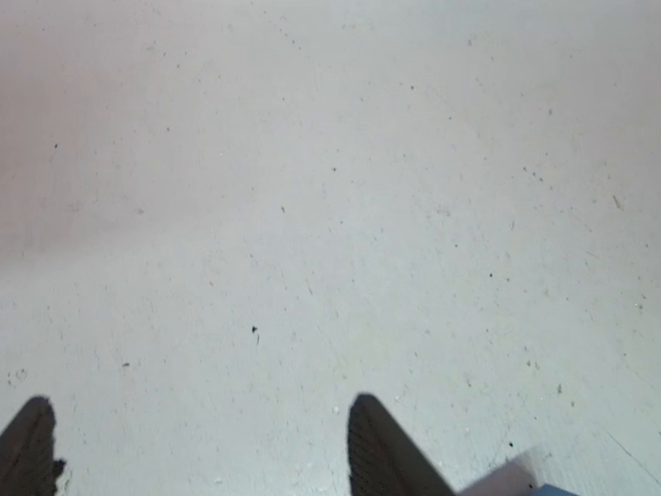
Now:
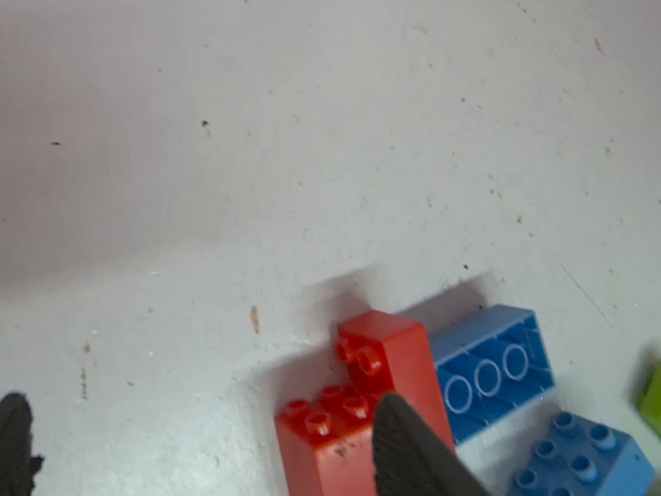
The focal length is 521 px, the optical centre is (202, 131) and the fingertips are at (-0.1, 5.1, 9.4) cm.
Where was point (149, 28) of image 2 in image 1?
[200, 246]
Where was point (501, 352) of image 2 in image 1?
out of view
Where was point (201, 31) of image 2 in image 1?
[246, 243]
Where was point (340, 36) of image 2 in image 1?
[370, 229]
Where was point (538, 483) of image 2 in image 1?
out of view
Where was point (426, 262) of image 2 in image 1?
[471, 444]
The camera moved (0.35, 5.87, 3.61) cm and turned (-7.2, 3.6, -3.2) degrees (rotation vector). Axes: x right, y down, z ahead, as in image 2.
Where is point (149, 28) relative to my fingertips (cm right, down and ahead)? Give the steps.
Same point in image 1: (200, 246)
Lens distortion: small, but non-square pixels can throw off triangulation
Depth by eye ≈ 21.3 cm
Right of the camera ≈ -2.2 cm
Down from the camera ≈ -4.0 cm
Offset = (right, down, depth) - fingertips = (-2.2, -4.0, 21.3) - (-0.1, 5.1, 9.4) = (-2.1, -9.1, 11.9) cm
Is that point where the fingertips would close? no
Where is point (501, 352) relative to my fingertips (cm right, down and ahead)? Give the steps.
Same point in image 1: out of view, so can't triangulate
Depth by eye ≈ 21.9 cm
Right of the camera ≈ 12.6 cm
Down from the camera ≈ 8.7 cm
Offset = (right, down, depth) - fingertips = (12.6, 8.7, 21.9) - (-0.1, 5.1, 9.4) = (12.7, 3.6, 12.5) cm
Is that point where the fingertips would close? no
